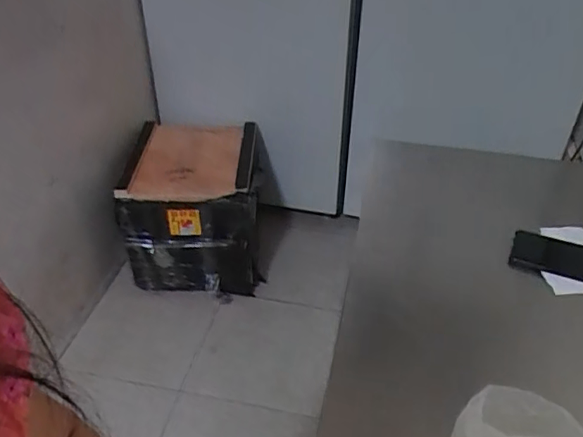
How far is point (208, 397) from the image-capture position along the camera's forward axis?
1.52 metres

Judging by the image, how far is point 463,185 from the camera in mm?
1178

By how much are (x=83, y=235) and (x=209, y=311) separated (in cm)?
46.4

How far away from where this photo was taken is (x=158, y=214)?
159.4 cm

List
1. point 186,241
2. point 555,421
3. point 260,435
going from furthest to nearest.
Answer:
point 186,241 > point 260,435 > point 555,421

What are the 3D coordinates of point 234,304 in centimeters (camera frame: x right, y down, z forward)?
(-18.3, 27.5, 173.9)

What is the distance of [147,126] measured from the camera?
1.81 meters

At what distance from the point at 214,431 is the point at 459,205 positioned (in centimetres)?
90.0

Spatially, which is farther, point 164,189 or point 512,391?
point 164,189

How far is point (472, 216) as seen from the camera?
4.214 feet

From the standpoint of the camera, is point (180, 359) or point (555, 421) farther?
point (180, 359)

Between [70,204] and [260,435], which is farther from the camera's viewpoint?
[70,204]

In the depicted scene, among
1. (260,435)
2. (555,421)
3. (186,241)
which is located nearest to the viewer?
(555,421)

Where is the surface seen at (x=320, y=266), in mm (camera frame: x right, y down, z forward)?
(97, 164, 1862)

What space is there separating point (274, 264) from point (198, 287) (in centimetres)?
28.1

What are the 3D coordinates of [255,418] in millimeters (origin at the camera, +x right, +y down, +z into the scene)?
(-98, 542, 1484)

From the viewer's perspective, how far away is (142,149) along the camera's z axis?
1.79m

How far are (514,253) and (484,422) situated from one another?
0.37 meters

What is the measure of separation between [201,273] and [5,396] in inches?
57.69

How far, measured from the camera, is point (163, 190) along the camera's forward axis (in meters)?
1.55

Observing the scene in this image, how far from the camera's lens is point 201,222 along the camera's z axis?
1633mm

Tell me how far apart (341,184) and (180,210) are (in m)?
0.57

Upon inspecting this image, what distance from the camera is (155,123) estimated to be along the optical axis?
5.945 feet
